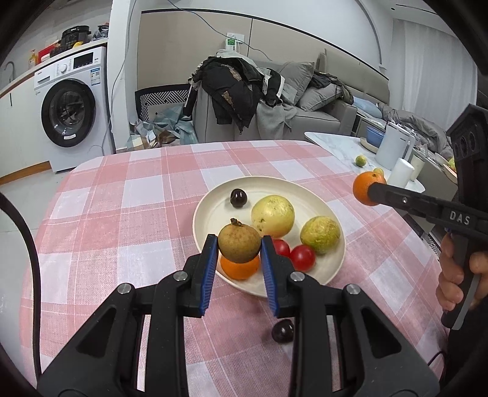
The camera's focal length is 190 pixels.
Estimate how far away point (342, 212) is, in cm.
29.6
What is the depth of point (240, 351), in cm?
12.5
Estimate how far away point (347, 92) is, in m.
1.229
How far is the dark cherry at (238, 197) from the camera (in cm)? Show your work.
Real span: about 2.7 cm
Edges: (238, 188), (238, 207)
Apparent span = 207 - 188 = 19 px
Distance from the camera = focal length * real span / apparent span = 190 * 2.7 / 19 = 27.0 cm
